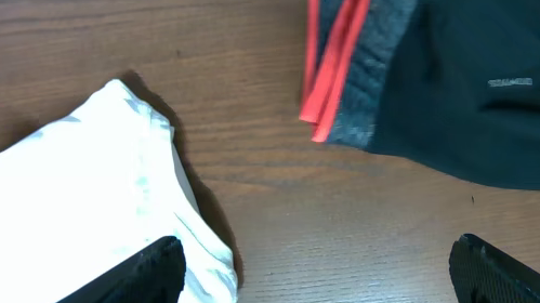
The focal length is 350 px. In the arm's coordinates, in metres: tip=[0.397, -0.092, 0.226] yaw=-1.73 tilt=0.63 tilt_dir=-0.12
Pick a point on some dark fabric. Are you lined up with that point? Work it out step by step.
Dark fabric: pixel (518, 100)
Where the gripper would land if it went straight down: (323, 208)
Offset right in the image ≈ 0.181 m
Offset up in the image ≈ 0.101 m
Image right, in the arm's axes = (cos(yaw), sin(yaw)) = (cos(-1.73), sin(-1.73)) = (-0.159, -0.987)
Image up, in the arm's axes = (-sin(yaw), cos(yaw)) = (0.987, -0.159)
Move = offset right * image right + offset up * image up = 0.181 * (-0.159, -0.987) + 0.101 * (0.987, -0.159) = (0.071, -0.195) m
Goal = tip + move = (0.397, -0.092) + (0.071, -0.195) = (0.468, -0.287) m
Distance to move = sqrt(0.071^2 + (-0.195)^2) = 0.208 m
Lined up (within 0.02 m)? 0.208 >= 0.02, so no
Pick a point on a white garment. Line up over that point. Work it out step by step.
White garment: pixel (81, 194)
Where the gripper would land if it went straight down: (323, 208)
Offset right in the image ≈ -0.195 m
Offset up in the image ≈ 0.012 m
Image right, in the arm's axes = (cos(yaw), sin(yaw)) = (cos(-1.73), sin(-1.73)) = (-0.159, -0.987)
Image up, in the arm's axes = (-sin(yaw), cos(yaw)) = (0.987, -0.159)
Move = offset right * image right + offset up * image up = -0.195 * (-0.159, -0.987) + 0.012 * (0.987, -0.159) = (0.043, 0.191) m
Goal = tip + move = (0.397, -0.092) + (0.043, 0.191) = (0.440, 0.099) m
Distance to move = sqrt(0.043^2 + 0.191^2) = 0.196 m
Lined up to begin with (within 0.02 m)? 0.196 >= 0.02, so no
